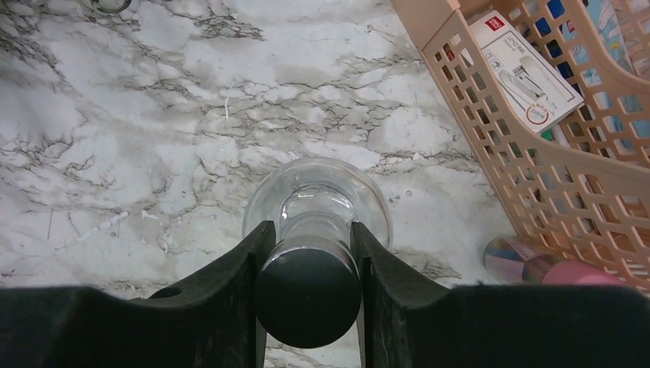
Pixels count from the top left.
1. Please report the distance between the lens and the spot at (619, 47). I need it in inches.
approximately 11.5 in
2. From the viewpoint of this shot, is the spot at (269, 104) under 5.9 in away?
nope
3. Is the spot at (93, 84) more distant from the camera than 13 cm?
yep
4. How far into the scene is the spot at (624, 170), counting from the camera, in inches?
approximately 6.9 in
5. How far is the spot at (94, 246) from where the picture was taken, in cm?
approximately 33.4 cm
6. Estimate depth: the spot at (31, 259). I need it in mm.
approximately 334 mm
